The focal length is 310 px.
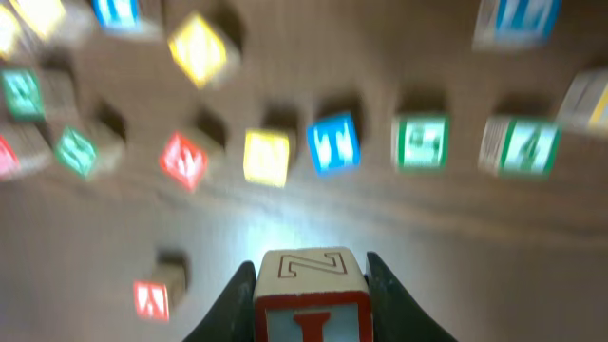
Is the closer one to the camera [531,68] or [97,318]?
[531,68]

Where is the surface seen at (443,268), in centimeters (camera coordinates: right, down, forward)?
(11.2, 7.8, 24.2)

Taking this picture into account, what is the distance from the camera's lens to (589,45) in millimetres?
194

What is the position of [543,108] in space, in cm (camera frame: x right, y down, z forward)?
(16.4, -4.1, 20.6)

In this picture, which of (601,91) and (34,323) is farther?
(34,323)

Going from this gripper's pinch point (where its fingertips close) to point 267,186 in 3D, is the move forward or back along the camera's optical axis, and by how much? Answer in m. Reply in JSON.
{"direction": "forward", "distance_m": 0.152}

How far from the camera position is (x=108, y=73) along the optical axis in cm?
24.4

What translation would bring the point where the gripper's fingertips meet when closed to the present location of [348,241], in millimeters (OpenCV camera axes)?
(38, 23, 153)

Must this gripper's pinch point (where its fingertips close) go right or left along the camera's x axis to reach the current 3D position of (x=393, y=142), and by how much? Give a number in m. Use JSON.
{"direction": "right", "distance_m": 0.064}

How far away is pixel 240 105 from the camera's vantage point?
0.771 ft

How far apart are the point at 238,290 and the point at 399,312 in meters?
0.037

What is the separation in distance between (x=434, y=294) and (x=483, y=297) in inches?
1.46

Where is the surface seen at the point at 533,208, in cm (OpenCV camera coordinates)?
(16.9, 2.8, 22.2)

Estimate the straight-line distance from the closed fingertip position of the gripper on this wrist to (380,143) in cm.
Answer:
15.4

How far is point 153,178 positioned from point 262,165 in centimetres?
11.0

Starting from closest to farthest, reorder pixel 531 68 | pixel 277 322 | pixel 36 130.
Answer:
pixel 277 322 < pixel 531 68 < pixel 36 130

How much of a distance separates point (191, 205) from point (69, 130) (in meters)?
0.104

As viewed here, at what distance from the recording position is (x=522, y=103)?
0.207 metres

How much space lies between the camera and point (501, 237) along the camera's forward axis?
0.754ft

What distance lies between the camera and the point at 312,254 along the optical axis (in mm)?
95

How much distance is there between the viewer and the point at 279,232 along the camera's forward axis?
255 mm

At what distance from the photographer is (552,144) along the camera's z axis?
0.600 ft

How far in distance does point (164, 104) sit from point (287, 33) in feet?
0.365

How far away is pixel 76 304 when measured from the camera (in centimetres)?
30.5

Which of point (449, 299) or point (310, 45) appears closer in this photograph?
point (310, 45)

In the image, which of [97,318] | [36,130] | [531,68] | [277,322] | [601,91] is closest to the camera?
[277,322]

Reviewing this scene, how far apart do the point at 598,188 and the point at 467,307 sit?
12.7cm
